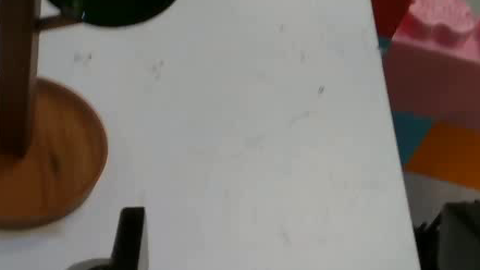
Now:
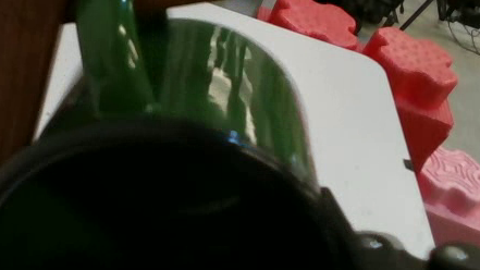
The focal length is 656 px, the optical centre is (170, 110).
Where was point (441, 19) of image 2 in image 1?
out of view
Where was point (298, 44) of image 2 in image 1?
out of view
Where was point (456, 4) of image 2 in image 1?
out of view
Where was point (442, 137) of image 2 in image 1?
out of view
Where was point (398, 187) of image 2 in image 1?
[353, 0]
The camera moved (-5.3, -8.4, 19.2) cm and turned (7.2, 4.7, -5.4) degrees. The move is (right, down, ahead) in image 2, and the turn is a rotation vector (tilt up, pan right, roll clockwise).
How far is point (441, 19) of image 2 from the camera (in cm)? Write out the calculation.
In image 1: out of view, so can't triangulate
Depth ≈ 239.7 cm
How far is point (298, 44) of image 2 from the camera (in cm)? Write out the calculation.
In image 1: out of view, so can't triangulate
Depth ≈ 77.3 cm
